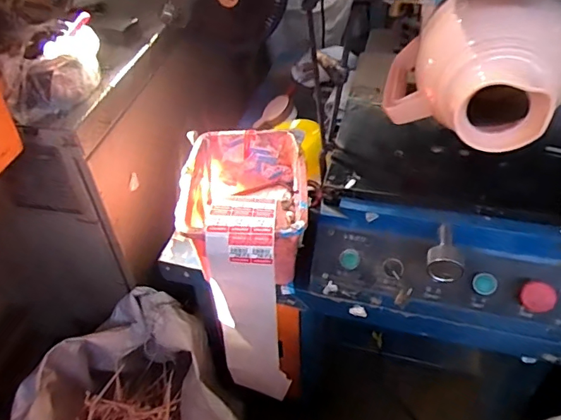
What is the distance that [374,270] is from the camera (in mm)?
640

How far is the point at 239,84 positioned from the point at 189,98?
0.547ft

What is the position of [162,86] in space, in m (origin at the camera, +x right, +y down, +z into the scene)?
(-0.206, -0.217, 0.792)

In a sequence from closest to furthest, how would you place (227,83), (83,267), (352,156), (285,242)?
(285,242)
(352,156)
(83,267)
(227,83)

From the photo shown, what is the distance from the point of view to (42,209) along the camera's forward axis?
0.63m

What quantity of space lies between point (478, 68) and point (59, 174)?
51.5 centimetres

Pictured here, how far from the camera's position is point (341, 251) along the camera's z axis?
0.64 m

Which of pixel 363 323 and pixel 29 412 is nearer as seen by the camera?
pixel 29 412

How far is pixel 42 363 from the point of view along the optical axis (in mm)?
671

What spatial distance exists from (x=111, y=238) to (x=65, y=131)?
0.20 m

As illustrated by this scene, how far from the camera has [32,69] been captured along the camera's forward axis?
0.52m

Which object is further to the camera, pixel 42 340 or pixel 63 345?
pixel 42 340

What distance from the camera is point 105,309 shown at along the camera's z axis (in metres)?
0.86

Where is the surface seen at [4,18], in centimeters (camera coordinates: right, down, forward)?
(-34.8, -24.3, 55.6)

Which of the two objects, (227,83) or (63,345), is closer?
(63,345)

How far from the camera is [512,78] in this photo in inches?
16.43

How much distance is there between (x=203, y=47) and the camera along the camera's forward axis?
879mm

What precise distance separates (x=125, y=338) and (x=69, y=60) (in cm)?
46.0

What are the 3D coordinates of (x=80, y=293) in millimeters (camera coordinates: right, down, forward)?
(-359, 150, 809)

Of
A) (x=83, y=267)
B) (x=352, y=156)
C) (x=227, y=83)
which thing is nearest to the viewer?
(x=352, y=156)

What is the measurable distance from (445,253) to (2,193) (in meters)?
0.55

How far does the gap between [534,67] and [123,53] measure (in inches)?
21.58

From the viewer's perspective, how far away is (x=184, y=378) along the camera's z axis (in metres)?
0.84
